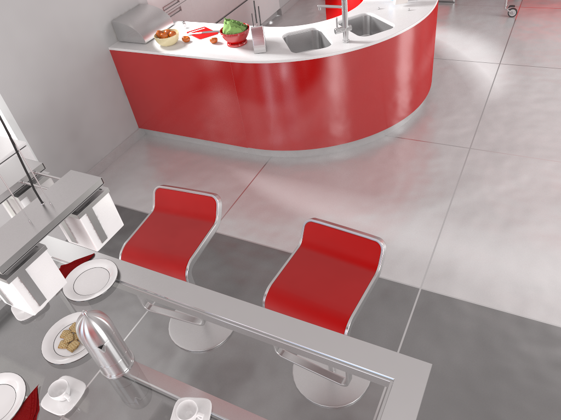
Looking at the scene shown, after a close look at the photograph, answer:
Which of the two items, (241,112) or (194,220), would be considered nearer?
(194,220)

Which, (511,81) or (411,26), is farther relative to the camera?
(511,81)

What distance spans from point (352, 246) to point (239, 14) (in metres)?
4.37

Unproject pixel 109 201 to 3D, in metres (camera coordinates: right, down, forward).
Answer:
(-0.41, -0.02, 1.17)

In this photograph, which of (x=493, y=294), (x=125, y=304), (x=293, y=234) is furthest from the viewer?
(x=293, y=234)

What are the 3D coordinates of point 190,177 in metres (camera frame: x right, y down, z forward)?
(-0.75, -0.27, 4.04)

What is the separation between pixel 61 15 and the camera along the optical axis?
3.61m

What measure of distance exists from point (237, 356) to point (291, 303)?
51cm

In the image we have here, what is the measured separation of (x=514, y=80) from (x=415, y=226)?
2.22 m

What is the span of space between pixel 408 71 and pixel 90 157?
2.73 m

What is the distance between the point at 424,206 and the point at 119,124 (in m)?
2.74

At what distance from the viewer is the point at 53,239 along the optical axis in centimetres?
212

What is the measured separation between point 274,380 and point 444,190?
246 centimetres

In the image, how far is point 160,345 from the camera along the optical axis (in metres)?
1.63

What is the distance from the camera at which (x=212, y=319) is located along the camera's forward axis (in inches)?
66.5

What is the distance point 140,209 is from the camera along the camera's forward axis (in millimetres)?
3812

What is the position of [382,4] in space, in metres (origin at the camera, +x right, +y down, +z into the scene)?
(0.84, -1.70, 4.00)

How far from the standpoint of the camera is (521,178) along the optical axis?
3.51 metres

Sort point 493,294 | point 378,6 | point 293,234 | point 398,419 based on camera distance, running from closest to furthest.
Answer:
point 398,419 < point 493,294 < point 293,234 < point 378,6

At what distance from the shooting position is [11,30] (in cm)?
330

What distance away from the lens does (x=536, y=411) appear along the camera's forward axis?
2.29 metres

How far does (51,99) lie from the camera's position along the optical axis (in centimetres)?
369

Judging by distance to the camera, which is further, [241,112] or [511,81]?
[511,81]
